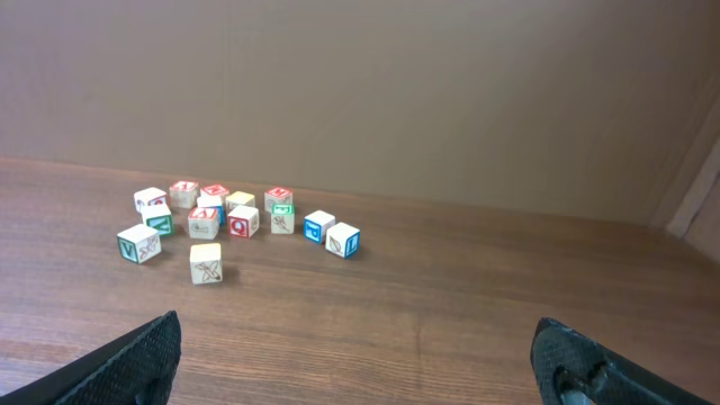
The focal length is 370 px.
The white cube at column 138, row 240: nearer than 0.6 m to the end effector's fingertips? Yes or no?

yes

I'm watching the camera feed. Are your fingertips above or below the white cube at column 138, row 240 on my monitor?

below

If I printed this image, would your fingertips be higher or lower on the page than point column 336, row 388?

higher

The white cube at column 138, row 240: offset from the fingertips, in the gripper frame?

left by 0.240 m / down by 0.132 m / forward by 0.270 m

